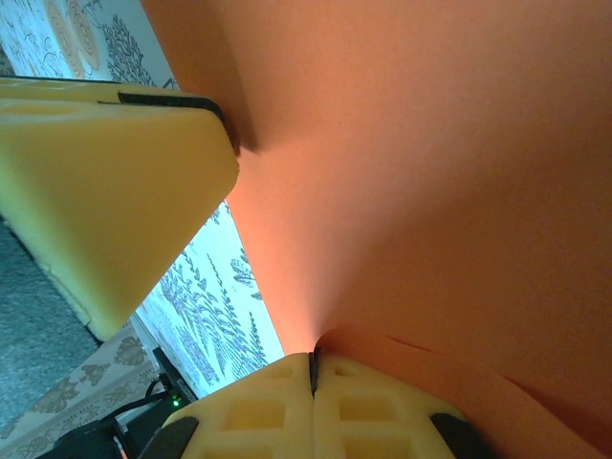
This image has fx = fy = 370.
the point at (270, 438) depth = 0.057 meters.
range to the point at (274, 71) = 0.064 meters.
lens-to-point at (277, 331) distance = 0.116 meters.
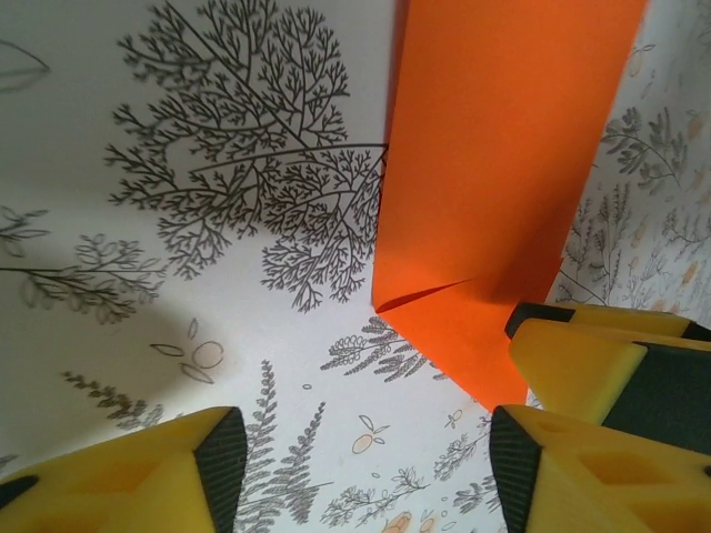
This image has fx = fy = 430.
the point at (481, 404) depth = 0.191 meters.
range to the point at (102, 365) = 0.088 meters.
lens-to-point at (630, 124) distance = 0.184 meters.
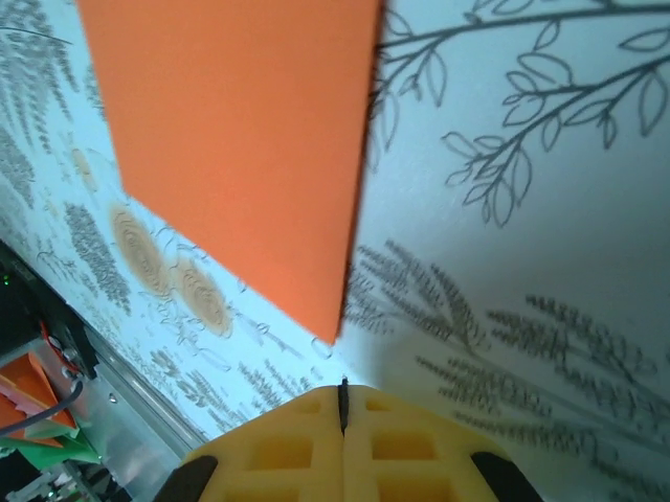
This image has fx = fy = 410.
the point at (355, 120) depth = 0.068 meters.
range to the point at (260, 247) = 0.102 meters.
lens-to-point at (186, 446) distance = 0.257 meters.
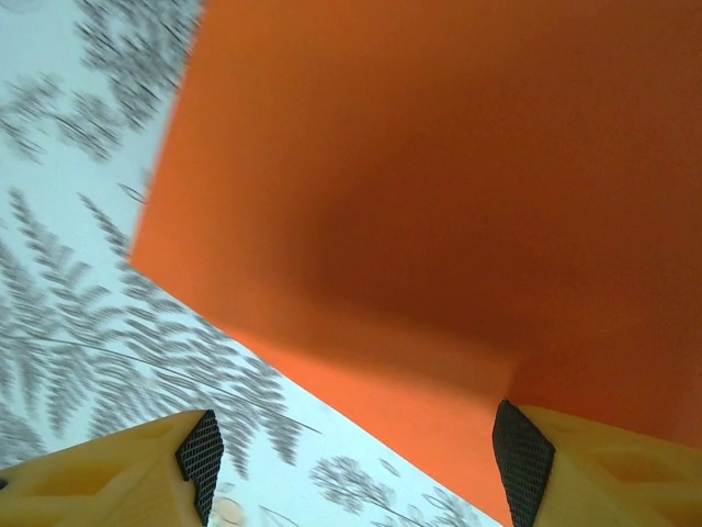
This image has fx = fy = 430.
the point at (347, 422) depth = 0.115 meters.
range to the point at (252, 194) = 0.106 meters.
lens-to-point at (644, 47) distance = 0.073 meters.
